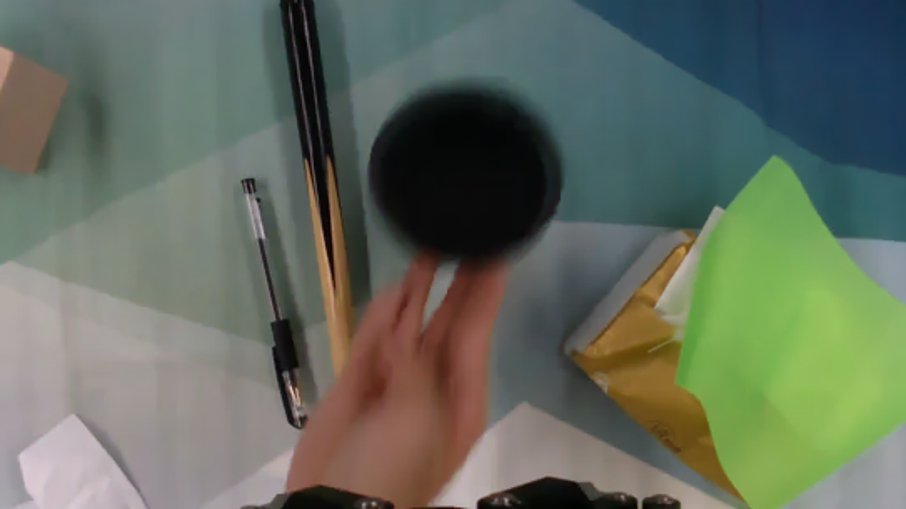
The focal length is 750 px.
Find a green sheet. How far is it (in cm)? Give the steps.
Position in the image: (813, 362)
Edges: (700, 264), (863, 449)
Apparent size = sqrt((863 - 700)**2 + (449 - 264)**2) = 247 px
True size ~ 13.0 cm
Depth = focal length * true size / apparent size = 750 * 13.0 / 247 = 39.5 cm
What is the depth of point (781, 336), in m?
0.390
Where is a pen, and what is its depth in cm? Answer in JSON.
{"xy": [284, 351], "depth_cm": 43.6}
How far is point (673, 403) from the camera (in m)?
0.397
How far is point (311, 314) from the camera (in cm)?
44.4
